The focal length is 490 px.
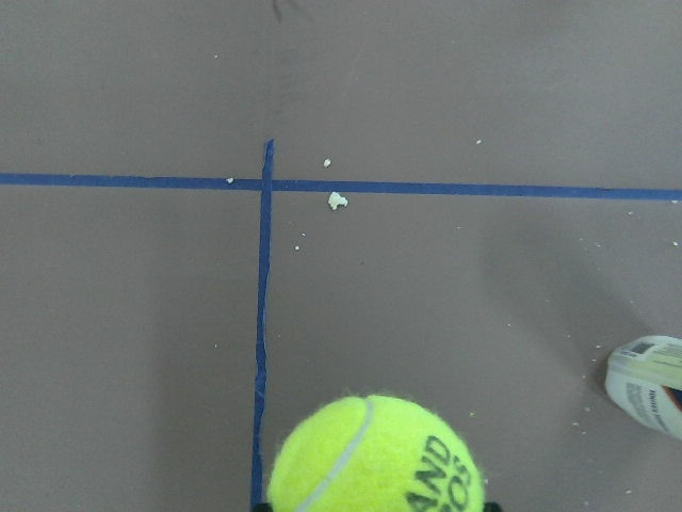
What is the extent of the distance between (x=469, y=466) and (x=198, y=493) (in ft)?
1.000

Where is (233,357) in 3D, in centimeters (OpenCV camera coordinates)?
(-8.3, 7.8, 38.5)

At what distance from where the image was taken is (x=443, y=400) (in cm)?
39.3

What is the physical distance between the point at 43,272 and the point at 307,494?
0.334m

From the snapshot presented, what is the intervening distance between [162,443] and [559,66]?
1.443 ft

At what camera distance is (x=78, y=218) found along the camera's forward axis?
0.382 metres

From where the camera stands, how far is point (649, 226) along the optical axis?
410 mm

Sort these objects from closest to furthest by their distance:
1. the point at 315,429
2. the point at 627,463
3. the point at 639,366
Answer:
the point at 315,429
the point at 639,366
the point at 627,463

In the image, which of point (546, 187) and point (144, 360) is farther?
point (546, 187)

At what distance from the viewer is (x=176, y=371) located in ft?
1.252

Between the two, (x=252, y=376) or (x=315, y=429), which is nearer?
(x=315, y=429)

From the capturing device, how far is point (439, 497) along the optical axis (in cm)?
12.7

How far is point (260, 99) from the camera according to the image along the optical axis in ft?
1.295

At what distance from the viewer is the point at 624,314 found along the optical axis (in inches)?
15.94

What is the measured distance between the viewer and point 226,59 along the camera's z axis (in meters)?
0.394

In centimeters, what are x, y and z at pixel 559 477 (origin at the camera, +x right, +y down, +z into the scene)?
(17.6, 17.6, 39.6)

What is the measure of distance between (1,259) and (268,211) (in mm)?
206

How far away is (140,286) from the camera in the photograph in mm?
382

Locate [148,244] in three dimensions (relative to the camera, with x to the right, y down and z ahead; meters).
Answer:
(-0.149, -0.010, 0.384)

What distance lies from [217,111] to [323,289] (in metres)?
0.164

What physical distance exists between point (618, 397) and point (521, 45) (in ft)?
0.969

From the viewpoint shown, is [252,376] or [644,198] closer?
[252,376]

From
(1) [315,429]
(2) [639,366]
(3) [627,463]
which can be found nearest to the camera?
(1) [315,429]
